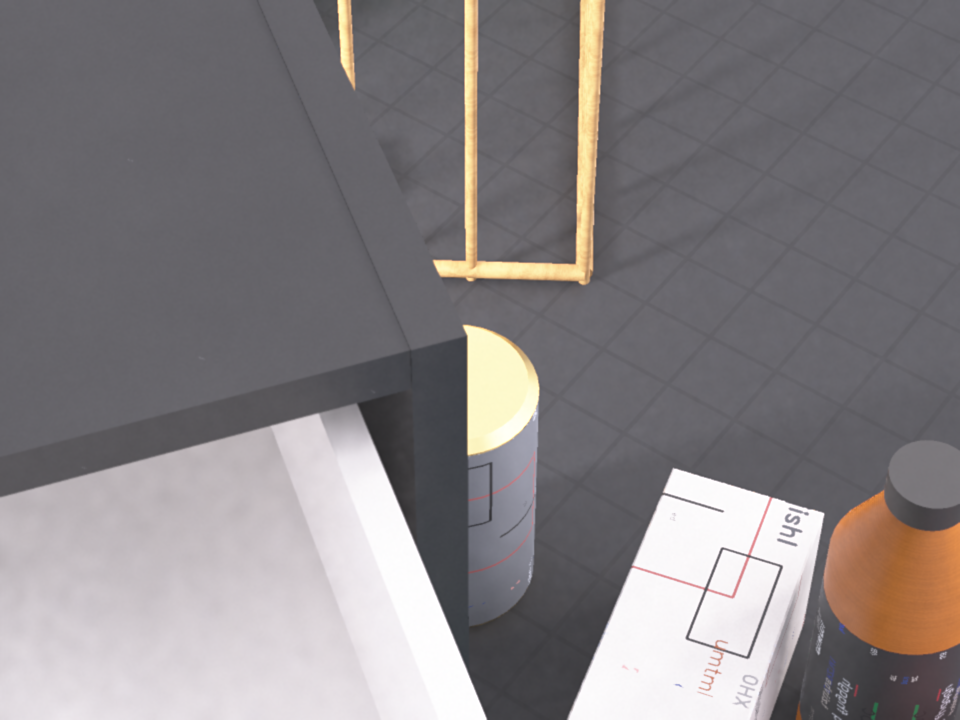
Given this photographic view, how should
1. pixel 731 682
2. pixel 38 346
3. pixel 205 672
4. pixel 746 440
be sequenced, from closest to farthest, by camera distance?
pixel 38 346 < pixel 205 672 < pixel 731 682 < pixel 746 440

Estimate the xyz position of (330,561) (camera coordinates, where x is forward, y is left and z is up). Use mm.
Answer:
(506, 32, -44)

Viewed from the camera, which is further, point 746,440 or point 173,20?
point 746,440

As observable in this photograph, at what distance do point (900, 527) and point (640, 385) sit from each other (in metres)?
0.252

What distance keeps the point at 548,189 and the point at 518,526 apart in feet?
0.833

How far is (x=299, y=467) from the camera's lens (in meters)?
0.516

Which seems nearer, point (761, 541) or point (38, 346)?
point (38, 346)

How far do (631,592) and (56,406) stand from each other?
0.476 m

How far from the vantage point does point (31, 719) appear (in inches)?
19.39

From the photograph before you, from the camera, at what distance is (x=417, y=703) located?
0.441 metres

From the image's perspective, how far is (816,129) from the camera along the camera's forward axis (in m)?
1.160

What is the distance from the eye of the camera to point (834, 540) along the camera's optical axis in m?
0.848

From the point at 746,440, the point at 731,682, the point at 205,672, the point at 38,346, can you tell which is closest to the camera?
the point at 38,346

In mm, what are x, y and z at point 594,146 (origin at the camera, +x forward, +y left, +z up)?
(1024, -50, 94)

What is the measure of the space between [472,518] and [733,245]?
0.265 meters

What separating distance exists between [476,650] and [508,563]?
0.142 ft

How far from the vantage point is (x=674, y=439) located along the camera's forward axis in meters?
1.031

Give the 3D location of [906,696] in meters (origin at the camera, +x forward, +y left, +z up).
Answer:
(0.859, -0.157, -0.124)

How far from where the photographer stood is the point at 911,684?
853 mm

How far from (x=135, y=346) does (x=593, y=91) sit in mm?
578

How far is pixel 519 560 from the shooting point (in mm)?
947

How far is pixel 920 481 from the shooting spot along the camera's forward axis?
80.5 cm

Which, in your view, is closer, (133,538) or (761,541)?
(133,538)
